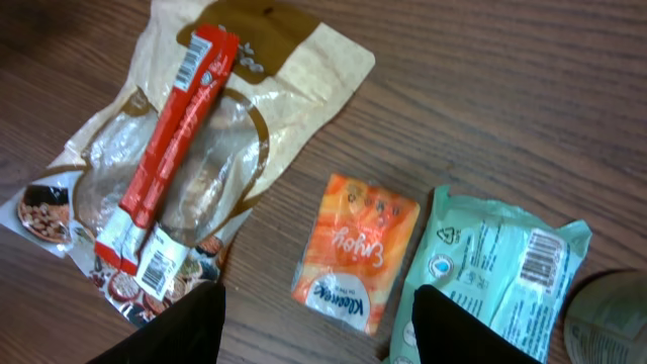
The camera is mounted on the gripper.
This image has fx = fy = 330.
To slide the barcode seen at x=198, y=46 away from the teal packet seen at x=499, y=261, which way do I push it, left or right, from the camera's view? left
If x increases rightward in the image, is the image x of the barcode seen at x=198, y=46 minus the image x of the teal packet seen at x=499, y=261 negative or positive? negative
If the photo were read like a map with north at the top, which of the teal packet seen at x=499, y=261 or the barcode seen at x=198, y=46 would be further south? the teal packet
